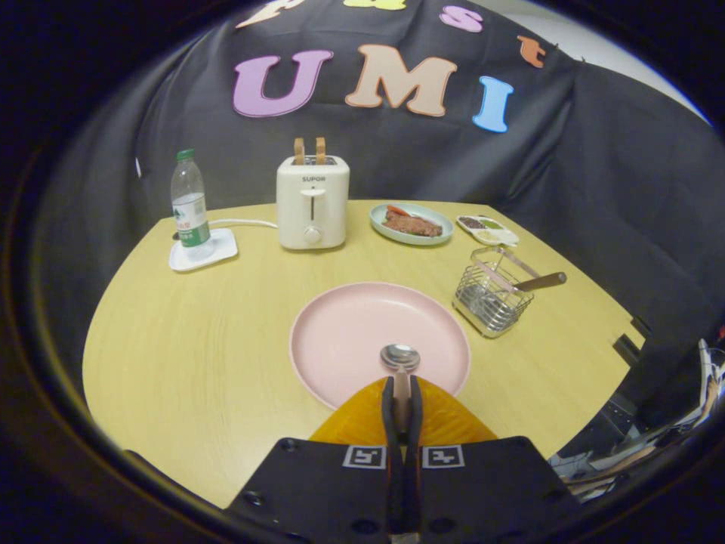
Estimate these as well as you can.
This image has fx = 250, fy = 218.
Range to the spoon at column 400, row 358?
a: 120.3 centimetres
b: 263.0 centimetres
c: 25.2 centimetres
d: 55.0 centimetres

c

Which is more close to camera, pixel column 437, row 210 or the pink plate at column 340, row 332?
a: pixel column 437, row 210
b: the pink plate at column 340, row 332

b

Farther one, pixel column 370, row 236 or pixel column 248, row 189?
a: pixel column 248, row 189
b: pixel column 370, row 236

a

